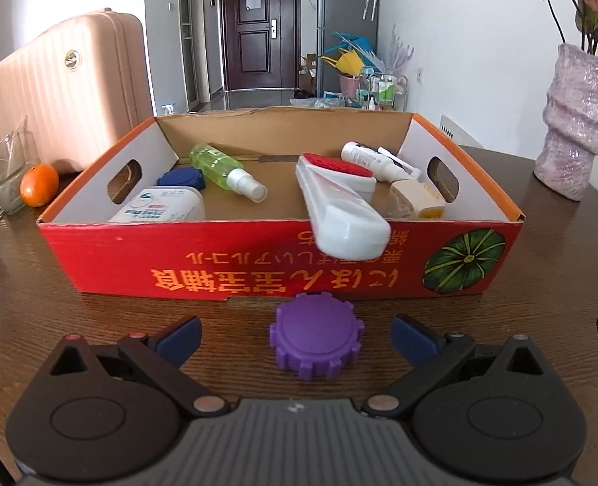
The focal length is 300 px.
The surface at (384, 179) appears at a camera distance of twelve inches.
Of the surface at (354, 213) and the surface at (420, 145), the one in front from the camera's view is the surface at (354, 213).
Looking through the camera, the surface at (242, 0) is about one hundred twenty-five inches away.
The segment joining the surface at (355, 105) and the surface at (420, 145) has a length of seventy-eight inches.
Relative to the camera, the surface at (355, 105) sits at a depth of eighty inches.
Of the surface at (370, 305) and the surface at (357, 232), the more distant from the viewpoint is the surface at (370, 305).
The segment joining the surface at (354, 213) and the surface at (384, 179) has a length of nine inches.
